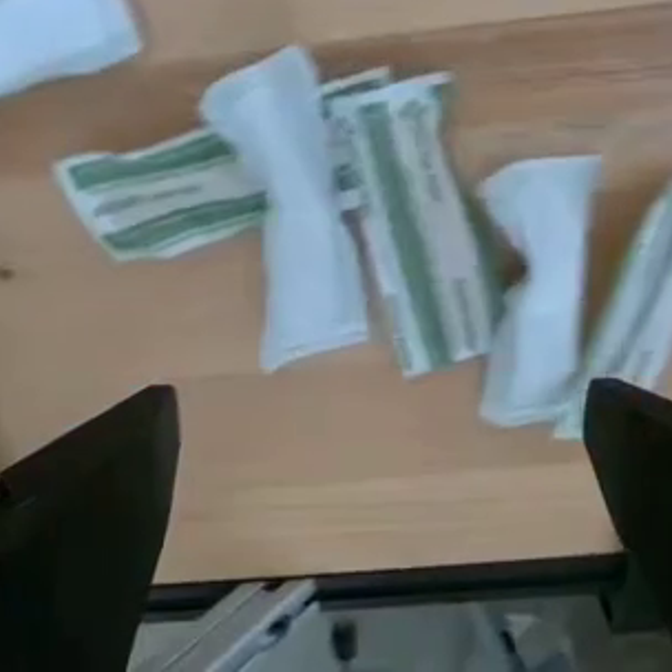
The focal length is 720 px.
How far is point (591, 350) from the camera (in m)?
0.206
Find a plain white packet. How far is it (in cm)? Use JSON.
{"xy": [257, 109], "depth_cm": 17.1}
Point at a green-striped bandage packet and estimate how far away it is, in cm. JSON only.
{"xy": [434, 273], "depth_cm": 19.3}
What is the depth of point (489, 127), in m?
0.181
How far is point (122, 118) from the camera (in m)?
0.183
